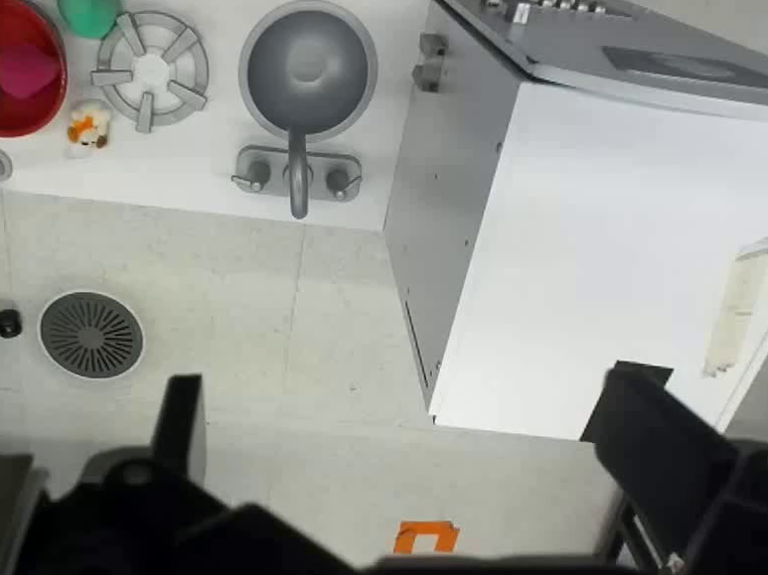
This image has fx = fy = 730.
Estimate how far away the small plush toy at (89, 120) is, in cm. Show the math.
True size ≈ 5.8 cm
Edges: (86, 149), (92, 101)
Size in the image = √((92 − 86)² + (149 − 101)²) = 48 px
Depth = focal length × true size ÷ size in the image = 730 × 5.8 ÷ 48 = 88.2 cm
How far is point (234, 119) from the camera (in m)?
0.89
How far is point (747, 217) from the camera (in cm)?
51.3
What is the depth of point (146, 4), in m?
0.82
